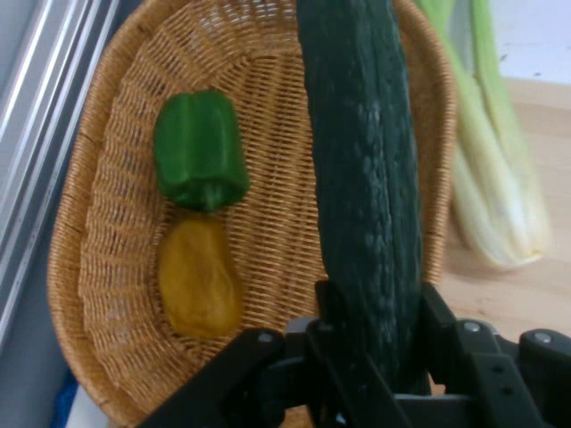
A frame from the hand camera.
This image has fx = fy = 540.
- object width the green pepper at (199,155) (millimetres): 64
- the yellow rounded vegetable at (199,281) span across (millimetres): 54
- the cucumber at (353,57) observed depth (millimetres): 150
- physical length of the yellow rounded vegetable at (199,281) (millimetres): 85
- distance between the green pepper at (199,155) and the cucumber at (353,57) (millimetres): 252
